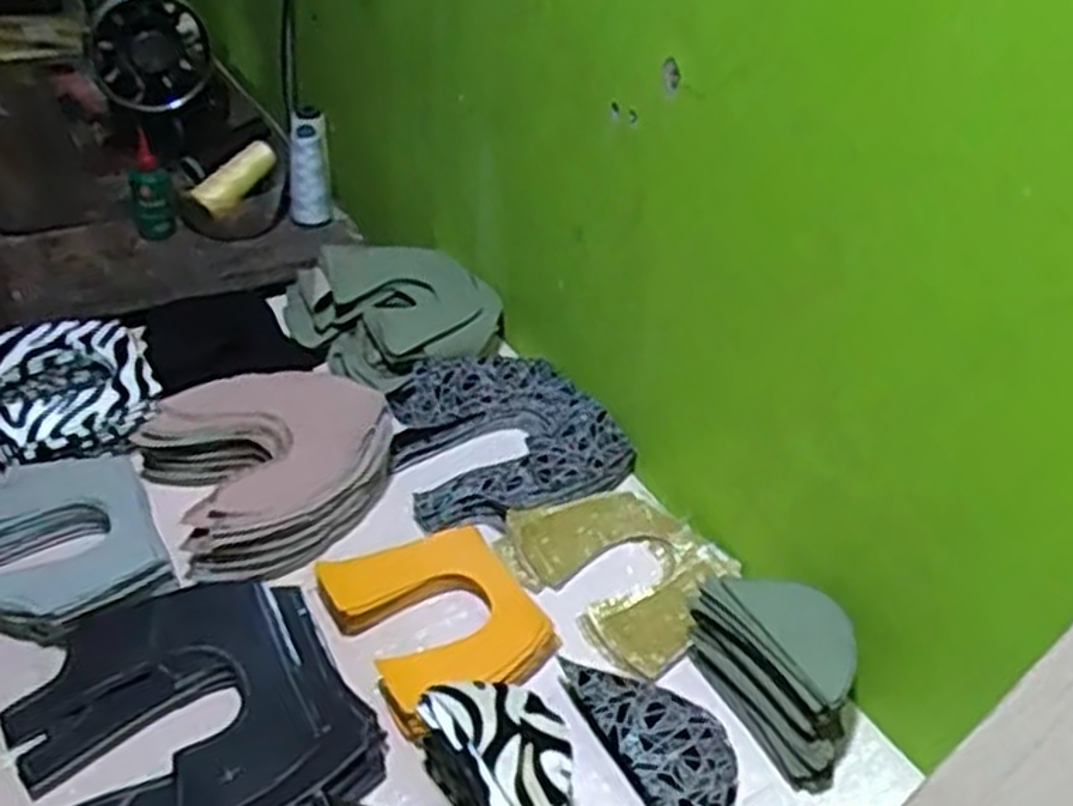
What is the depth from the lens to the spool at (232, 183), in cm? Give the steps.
Opposite edges: (202, 207), (273, 150)
True size parallel to the image plane ≈ 10.4 cm
Apparent size = √((273 − 202)² + (207 − 150)²) = 91 px
Focal length ≈ 1020 px
Depth = focal length × true size ÷ apparent size = 1020 × 10.4 ÷ 91 = 116.6 cm
